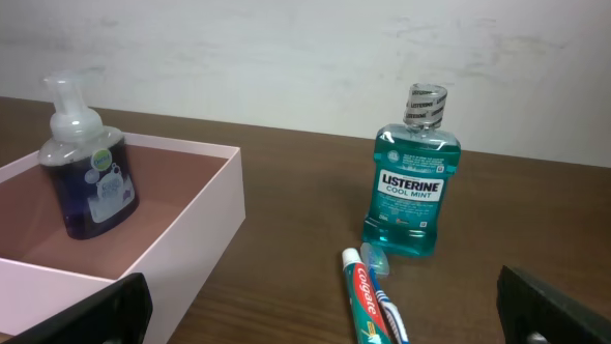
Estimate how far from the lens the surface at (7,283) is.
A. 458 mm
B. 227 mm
B
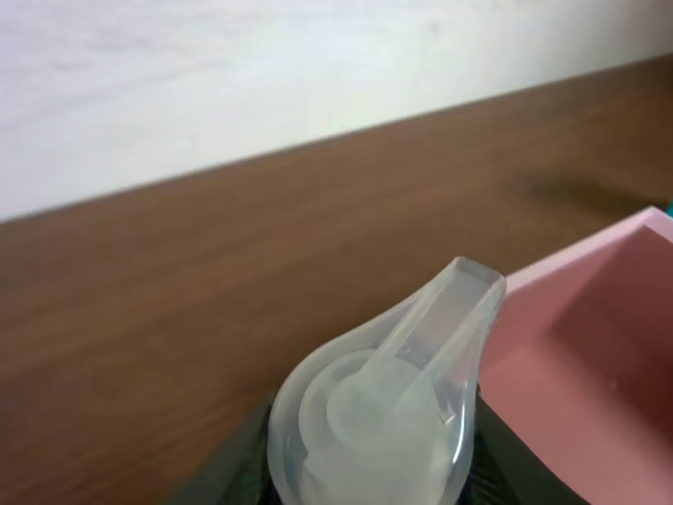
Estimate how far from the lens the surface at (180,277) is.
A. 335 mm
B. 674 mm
A
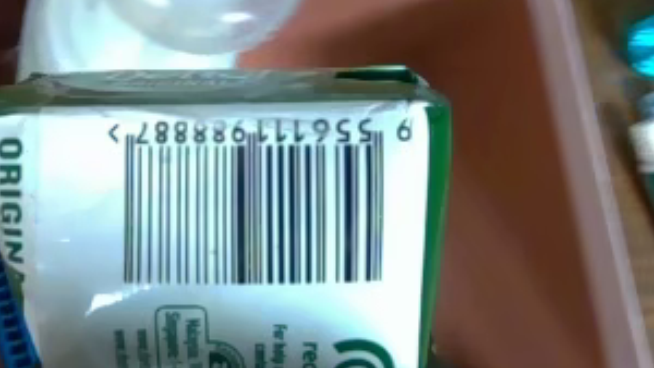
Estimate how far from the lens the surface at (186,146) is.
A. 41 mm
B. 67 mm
B
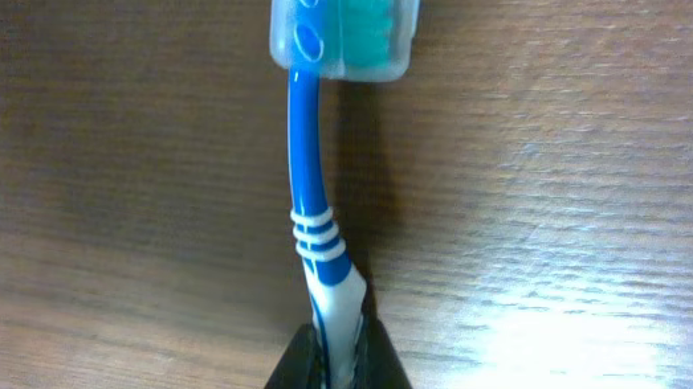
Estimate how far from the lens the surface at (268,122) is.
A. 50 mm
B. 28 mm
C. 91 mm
C
